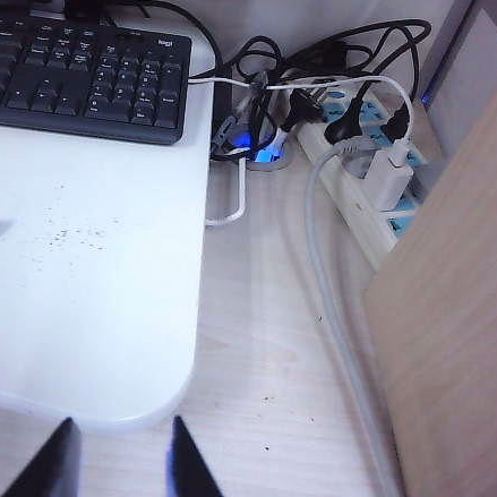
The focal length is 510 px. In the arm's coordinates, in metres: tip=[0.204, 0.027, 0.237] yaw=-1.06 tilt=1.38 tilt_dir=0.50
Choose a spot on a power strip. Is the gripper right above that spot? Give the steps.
Power strip: at (359, 199)
Going straight down, the gripper lands: below the image
Gap right in the image: about 0.179 m
Gap up in the image: about 0.305 m
Image right, in the arm's axes = (cos(yaw), sin(yaw)) = (cos(-1.06), sin(-1.06)) = (0.489, -0.872)
Image up, in the arm's axes = (-sin(yaw), cos(yaw)) = (0.872, 0.489)
Move = gap right * image right + gap up * image up = 0.179 * (0.489, -0.872) + 0.305 * (0.872, 0.489) = (0.353, -0.007) m
Goal = tip + move = (0.204, 0.027) + (0.353, -0.007) = (0.557, 0.020) m
Length of the move = sqrt(0.353^2 + (-0.007)^2) = 0.353 m
Lined up (within 0.02 m)? 0.353 >= 0.02, so no
